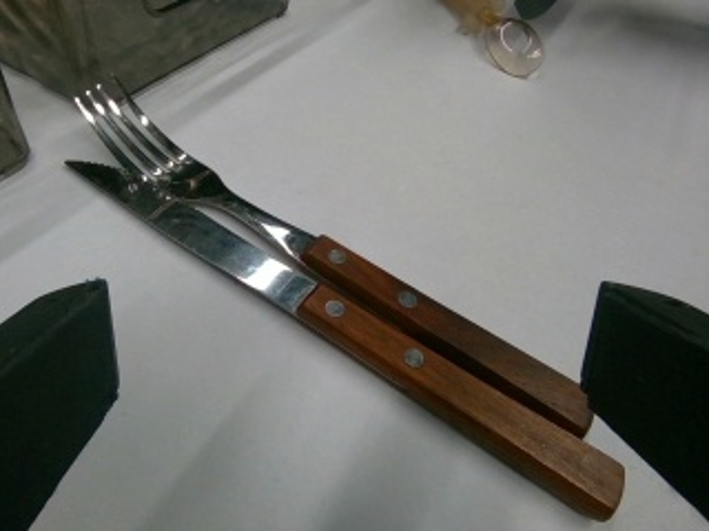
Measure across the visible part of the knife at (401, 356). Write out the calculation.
Physical size ≈ 18.9 cm
Opposite edges: (119, 168), (618, 501)
Apparent size = √((618 − 119)² + (501 − 168)²) = 600 px
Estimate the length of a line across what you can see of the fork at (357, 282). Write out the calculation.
Physical size ≈ 21.8 cm
Opposite edges: (76, 98), (583, 431)
Apparent size = √((583 − 76)² + (431 − 98)²) = 607 px
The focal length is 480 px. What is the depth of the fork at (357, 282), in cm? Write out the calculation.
Depth = focal length × physical size / apparent size = 480 × 21.8 / 607 = 17.2 cm
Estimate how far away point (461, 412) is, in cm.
13.2
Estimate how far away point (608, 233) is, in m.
0.20
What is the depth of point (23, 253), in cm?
15.5
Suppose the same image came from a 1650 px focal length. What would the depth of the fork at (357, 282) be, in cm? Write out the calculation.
Depth = focal length × physical size / apparent size = 1650 × 21.8 / 607 = 59.3 cm
